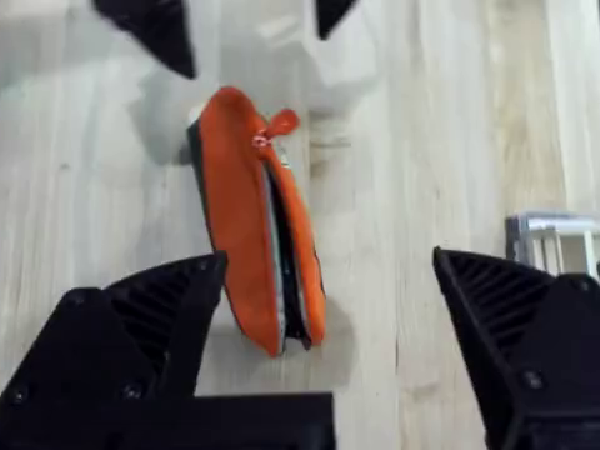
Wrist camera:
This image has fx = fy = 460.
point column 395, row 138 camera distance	49.4 centimeters
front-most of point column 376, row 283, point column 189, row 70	point column 189, row 70
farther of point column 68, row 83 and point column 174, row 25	point column 68, row 83
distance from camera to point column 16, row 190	40.6 centimeters
